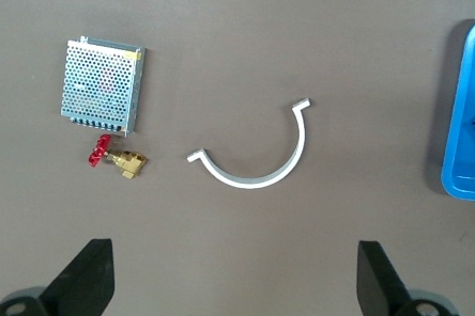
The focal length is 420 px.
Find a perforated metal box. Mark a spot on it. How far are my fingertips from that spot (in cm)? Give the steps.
Where the fingertips would meet: pixel (235, 263), depth: about 16.4 cm
Perforated metal box: pixel (102, 83), depth: about 58.7 cm
Forward = object depth - fingertip depth = 58.7 - 16.4 = 42.3 cm
Right of the fingertips: about -21.6 cm
Down from the fingertips: about -9.5 cm
Total distance = sqrt(forward^2 + right^2 + down^2) = sqrt(42.3^2 + (-21.6)^2 + (-9.5)^2) = 48.4 cm
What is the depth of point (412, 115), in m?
0.615
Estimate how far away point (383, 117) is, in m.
0.616
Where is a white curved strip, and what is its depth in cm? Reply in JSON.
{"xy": [249, 183], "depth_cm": 61.9}
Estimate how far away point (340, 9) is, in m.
0.592
